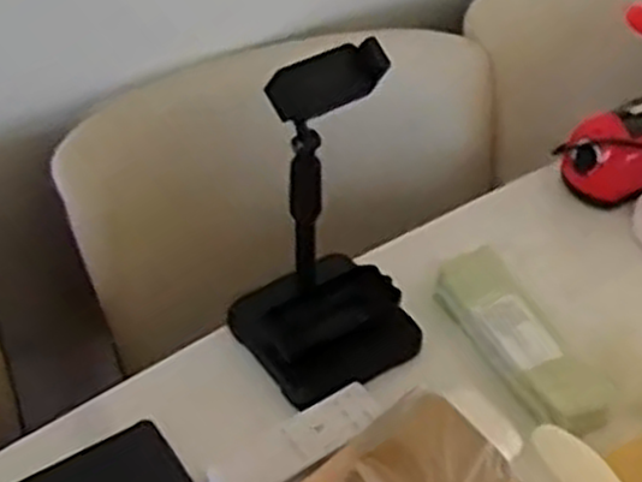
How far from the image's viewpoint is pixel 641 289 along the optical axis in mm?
806

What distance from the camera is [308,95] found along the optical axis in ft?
1.965

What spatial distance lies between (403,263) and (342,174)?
169 millimetres

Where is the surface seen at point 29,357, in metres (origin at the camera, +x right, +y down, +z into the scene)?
(-0.283, 0.113, 0.908)

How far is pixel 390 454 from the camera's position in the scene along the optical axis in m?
0.561

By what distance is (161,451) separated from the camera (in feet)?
2.235

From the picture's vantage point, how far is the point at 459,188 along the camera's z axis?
1.014 metres

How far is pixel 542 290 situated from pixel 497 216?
108 millimetres

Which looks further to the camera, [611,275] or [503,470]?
[611,275]

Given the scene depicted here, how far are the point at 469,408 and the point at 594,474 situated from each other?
0.101 meters

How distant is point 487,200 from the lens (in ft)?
2.924

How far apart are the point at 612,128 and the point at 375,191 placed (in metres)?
0.256

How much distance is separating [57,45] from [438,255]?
0.368m

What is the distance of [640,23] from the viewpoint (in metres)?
0.804

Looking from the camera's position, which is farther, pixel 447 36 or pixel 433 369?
pixel 447 36

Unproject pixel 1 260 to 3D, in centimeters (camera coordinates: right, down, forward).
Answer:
(-28.9, 1.8, 85.1)

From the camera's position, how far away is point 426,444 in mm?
558

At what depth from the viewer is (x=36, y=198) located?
0.832 metres

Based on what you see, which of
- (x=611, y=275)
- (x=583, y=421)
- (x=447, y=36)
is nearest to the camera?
(x=583, y=421)

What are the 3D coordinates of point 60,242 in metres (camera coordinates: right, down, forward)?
(-0.240, 0.001, 0.866)

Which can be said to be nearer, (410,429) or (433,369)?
(410,429)

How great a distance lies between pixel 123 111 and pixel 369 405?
33.8 centimetres

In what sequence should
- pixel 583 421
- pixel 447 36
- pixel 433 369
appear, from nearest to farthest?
pixel 583 421
pixel 433 369
pixel 447 36
